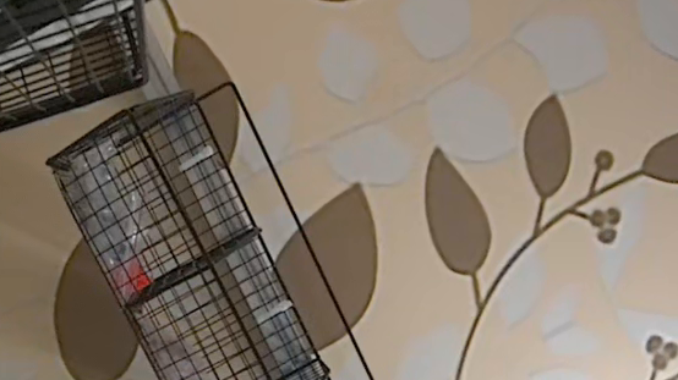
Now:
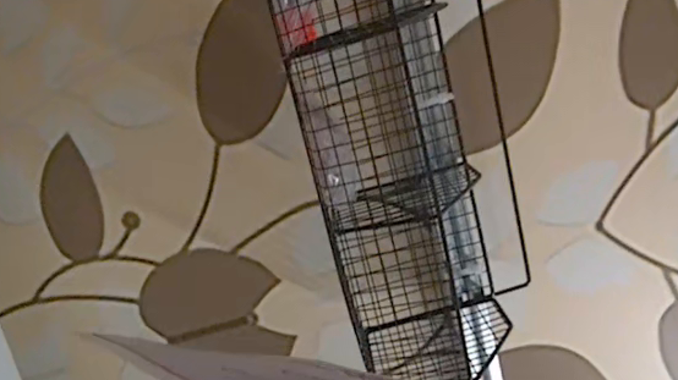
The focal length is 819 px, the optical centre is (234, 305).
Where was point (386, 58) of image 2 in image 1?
[221, 284]
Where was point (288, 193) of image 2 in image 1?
out of view
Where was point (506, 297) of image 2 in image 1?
out of view
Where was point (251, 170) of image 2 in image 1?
out of view
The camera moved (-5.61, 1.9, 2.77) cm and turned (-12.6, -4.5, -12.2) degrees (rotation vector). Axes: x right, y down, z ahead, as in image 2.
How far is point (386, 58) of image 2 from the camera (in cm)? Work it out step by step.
Match in image 1: (221, 284)
Lens distortion: small, but non-square pixels can throw off triangulation
Depth by eye ≈ 60.8 cm
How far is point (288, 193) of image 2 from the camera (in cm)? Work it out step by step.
Match in image 1: out of view, so can't triangulate
Depth by eye ≈ 74.7 cm
